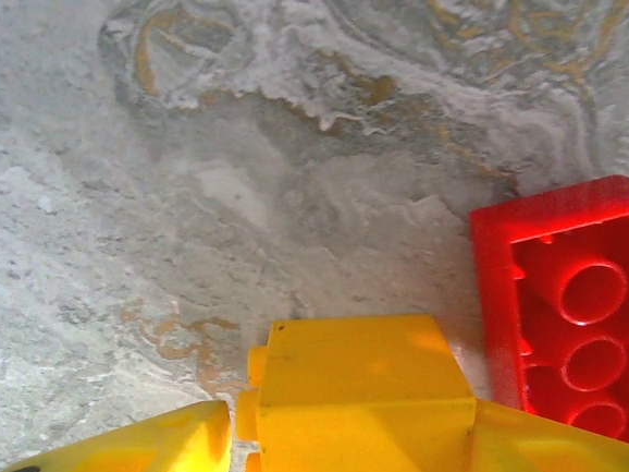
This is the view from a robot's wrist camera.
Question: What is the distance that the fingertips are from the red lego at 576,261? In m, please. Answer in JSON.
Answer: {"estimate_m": 0.058}

